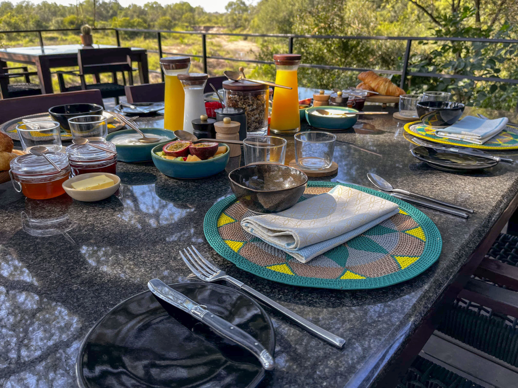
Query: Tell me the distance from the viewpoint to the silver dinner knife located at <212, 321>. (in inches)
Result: Roughly 22.3 inches from the viewpoint.
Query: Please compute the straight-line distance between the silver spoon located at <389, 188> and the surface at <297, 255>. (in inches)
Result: Just about 12.2 inches.
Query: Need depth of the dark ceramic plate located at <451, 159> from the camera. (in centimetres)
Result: Depth: 108.9 centimetres.
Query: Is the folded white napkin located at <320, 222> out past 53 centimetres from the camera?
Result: yes
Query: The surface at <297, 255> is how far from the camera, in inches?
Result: That's 27.4 inches.
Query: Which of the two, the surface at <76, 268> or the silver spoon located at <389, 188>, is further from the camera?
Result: The silver spoon located at <389, 188> is further away.
